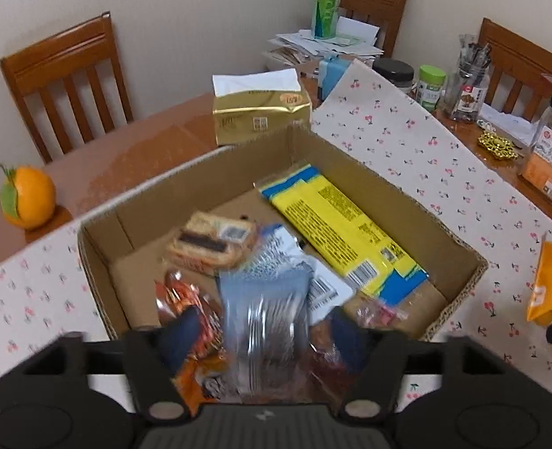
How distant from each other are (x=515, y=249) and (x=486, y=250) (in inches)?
1.85

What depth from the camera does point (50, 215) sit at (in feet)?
1.150

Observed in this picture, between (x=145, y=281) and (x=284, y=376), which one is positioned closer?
(x=284, y=376)

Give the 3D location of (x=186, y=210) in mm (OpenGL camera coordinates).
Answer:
(-89, 14, -325)

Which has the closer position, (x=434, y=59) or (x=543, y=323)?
(x=543, y=323)

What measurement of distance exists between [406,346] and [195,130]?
456mm

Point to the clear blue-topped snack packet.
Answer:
(264, 327)

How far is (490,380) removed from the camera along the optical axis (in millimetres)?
63

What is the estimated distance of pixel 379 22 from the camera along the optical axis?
113.3 cm

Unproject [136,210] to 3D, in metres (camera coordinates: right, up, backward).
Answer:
(-0.128, 0.013, -0.286)

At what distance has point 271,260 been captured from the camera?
0.275m

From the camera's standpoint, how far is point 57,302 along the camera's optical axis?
0.907 ft

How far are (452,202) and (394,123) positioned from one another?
0.540 feet

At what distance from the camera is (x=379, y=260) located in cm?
27.5

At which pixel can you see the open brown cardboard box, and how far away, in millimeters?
(461, 262), 233 millimeters

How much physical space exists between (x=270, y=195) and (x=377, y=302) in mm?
145

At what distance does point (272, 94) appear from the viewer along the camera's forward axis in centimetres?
41.9

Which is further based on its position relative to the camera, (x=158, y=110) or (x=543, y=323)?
(x=158, y=110)

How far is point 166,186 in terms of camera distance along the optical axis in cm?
29.5
